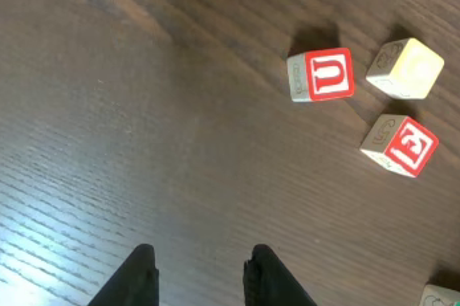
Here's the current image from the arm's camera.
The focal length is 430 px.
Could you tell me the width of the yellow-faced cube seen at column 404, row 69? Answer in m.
0.040m
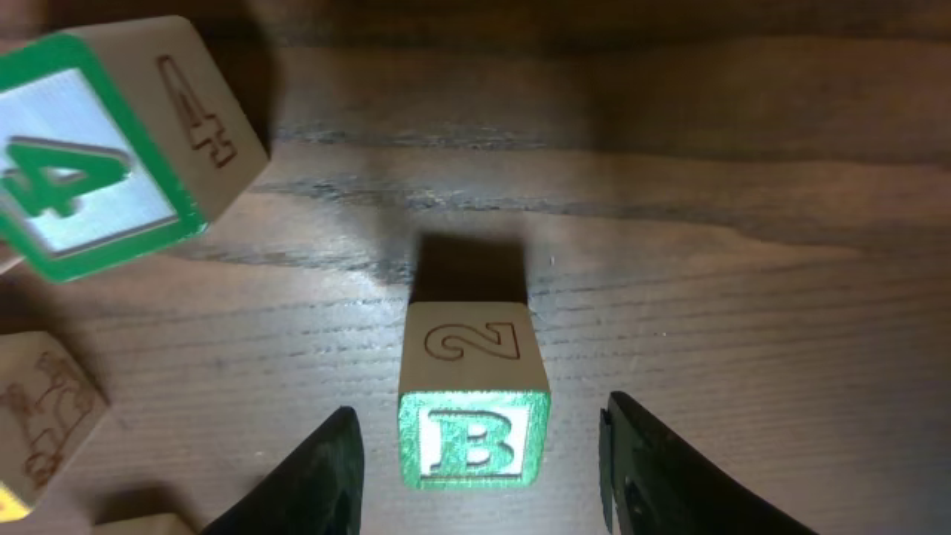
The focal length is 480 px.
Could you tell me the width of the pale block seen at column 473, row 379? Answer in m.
0.029m
